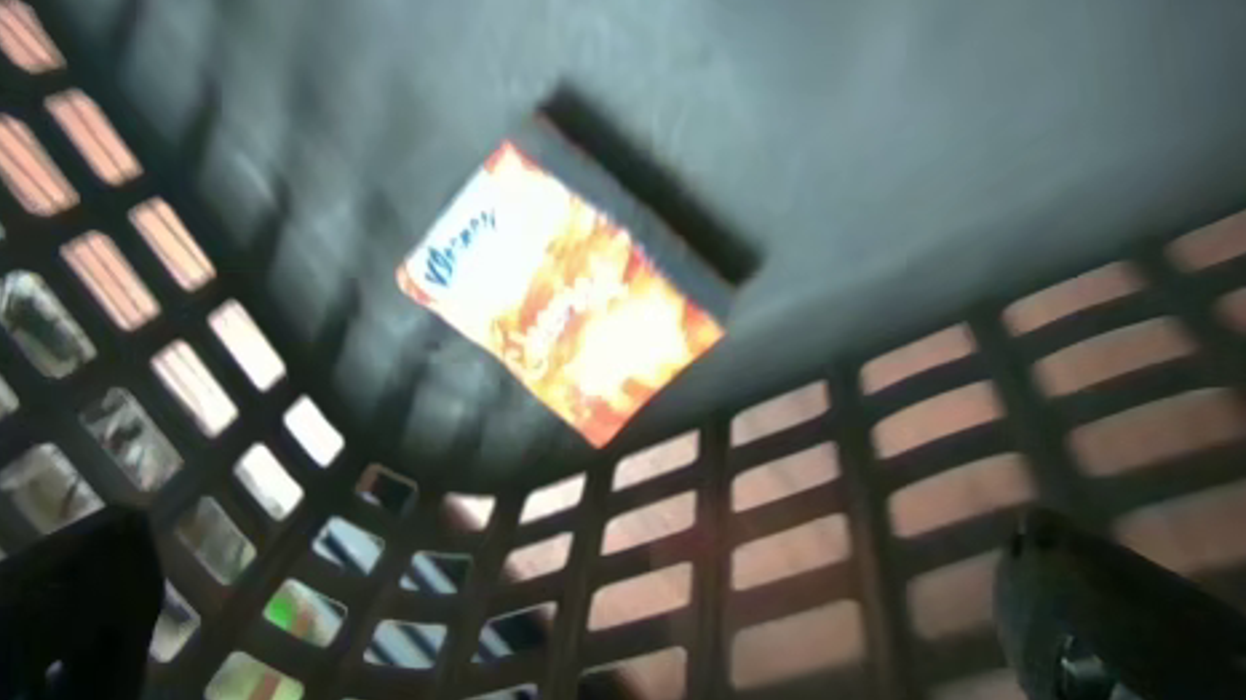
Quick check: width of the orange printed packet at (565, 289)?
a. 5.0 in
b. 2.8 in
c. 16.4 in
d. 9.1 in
b

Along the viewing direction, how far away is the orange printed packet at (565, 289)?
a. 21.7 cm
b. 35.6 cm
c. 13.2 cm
a

